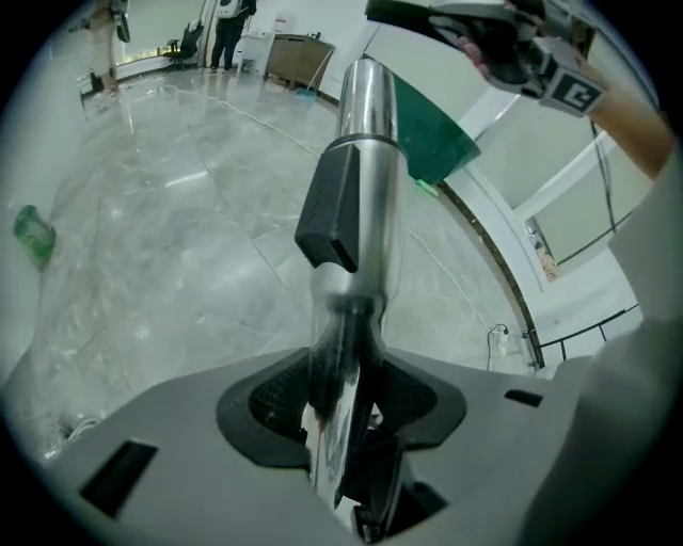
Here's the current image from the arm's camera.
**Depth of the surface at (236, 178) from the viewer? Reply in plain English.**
From the viewpoint of this photo, the surface at (236, 178) is 42 cm away.

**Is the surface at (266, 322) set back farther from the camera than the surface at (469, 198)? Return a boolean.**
false

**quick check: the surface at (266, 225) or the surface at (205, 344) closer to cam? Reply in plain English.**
Looking at the surface at (266, 225) and the surface at (205, 344), what sits nearer the lens is the surface at (205, 344).

